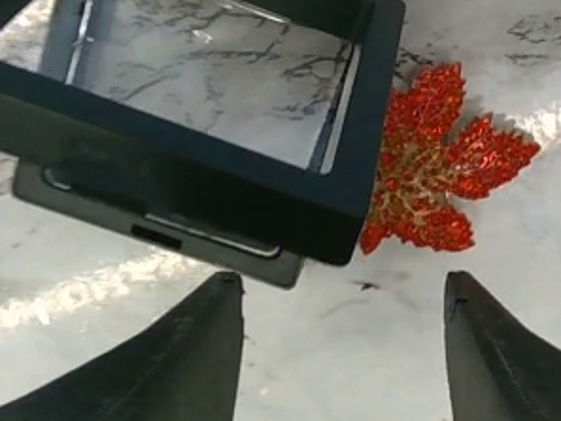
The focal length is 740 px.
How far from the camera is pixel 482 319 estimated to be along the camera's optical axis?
11.1 centimetres

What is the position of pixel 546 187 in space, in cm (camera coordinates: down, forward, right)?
(-0.6, 17.5, 6.5)

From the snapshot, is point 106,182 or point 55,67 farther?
point 55,67

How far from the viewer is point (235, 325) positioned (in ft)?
0.473

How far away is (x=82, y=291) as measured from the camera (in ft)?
0.654

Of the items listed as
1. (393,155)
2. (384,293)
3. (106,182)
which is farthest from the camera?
(384,293)

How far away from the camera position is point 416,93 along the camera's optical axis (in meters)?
0.167

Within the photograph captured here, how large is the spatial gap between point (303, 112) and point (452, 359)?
0.225 feet

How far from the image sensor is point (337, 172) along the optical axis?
10.3 cm

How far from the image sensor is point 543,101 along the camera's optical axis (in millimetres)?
167

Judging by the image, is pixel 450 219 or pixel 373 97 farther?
pixel 450 219

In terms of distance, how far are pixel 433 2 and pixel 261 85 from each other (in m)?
0.043

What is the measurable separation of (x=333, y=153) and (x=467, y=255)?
87mm

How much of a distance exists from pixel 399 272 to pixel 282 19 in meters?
0.069

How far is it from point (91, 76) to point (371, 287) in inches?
3.33

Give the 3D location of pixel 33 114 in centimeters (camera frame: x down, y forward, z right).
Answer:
(-1.2, 9.9, -3.1)

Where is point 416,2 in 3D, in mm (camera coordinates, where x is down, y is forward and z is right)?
(-46, 162, 30)

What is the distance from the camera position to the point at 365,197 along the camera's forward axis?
101 millimetres

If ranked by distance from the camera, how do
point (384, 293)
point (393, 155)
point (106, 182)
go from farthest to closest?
point (384, 293), point (393, 155), point (106, 182)

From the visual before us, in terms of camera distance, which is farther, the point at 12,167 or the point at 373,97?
the point at 12,167

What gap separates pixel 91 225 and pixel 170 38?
0.170 feet

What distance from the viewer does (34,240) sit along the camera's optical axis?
0.195 m

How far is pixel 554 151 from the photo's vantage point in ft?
0.561
